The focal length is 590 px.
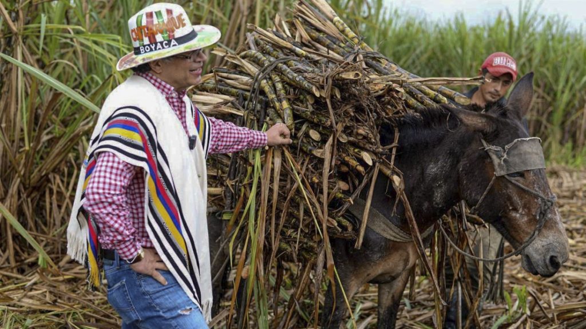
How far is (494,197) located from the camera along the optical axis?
3143mm

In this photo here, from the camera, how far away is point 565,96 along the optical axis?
31.2 ft

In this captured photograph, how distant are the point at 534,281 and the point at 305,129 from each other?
10.6 ft

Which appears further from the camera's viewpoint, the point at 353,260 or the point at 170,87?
the point at 353,260

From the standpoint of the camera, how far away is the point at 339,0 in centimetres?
675

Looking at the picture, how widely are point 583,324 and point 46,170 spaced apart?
14.4ft

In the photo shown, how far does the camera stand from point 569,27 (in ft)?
34.8

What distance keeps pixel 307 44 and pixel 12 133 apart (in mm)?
2664

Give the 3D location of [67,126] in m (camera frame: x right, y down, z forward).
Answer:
(-2.17, -0.37, 5.70)

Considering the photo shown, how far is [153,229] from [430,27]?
960cm

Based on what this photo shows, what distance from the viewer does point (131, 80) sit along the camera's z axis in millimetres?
2607

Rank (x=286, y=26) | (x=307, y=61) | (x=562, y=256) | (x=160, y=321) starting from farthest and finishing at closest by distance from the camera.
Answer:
(x=286, y=26) → (x=307, y=61) → (x=562, y=256) → (x=160, y=321)

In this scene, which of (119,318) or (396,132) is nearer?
(396,132)

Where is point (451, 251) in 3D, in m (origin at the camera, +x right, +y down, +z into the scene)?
(1.10, 0.60, 4.11)

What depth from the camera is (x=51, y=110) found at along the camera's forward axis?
16.9 ft

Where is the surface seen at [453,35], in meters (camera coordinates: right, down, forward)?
(2.78, -2.24, 10.24)

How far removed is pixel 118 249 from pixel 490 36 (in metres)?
9.16

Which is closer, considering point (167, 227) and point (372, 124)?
point (167, 227)

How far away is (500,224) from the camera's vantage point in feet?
10.6

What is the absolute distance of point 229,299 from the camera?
5.20 m

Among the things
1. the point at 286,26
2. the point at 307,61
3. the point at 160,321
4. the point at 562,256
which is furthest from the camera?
the point at 286,26

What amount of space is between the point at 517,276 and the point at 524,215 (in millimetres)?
2891

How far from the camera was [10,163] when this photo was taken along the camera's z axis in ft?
16.7
